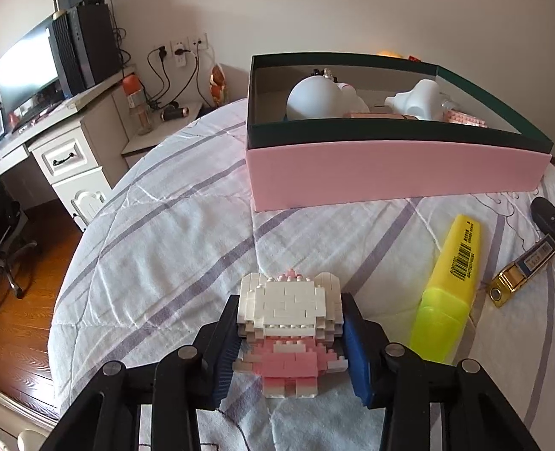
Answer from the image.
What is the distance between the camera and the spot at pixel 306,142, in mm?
I'd say 137 millimetres.

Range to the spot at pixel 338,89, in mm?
About 171 millimetres.

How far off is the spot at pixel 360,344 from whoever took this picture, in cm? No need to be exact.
Around 8 centimetres.

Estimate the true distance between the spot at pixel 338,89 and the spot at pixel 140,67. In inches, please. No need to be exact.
Around 49 inches.

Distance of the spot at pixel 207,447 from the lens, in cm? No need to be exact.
7 centimetres, roughly.

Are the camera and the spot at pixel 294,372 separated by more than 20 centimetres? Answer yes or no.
No

